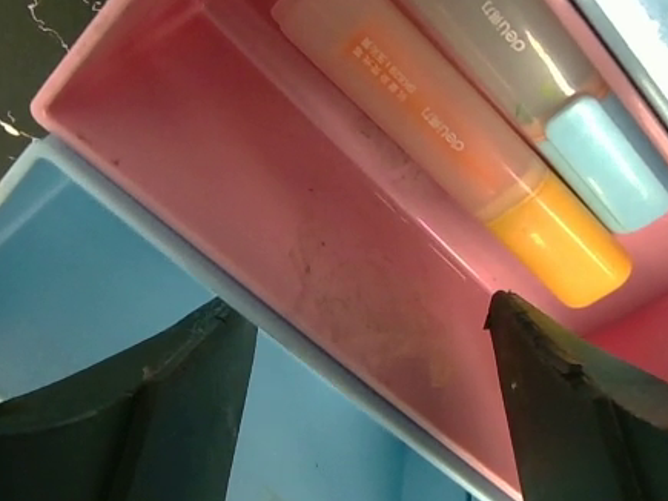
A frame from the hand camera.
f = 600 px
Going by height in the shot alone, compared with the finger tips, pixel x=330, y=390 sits lower.
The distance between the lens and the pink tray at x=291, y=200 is 5.4 in.
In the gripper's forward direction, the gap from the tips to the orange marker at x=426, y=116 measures 1.3 in.
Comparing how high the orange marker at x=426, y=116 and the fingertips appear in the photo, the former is higher.
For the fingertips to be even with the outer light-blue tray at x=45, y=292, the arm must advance 0.2 in.
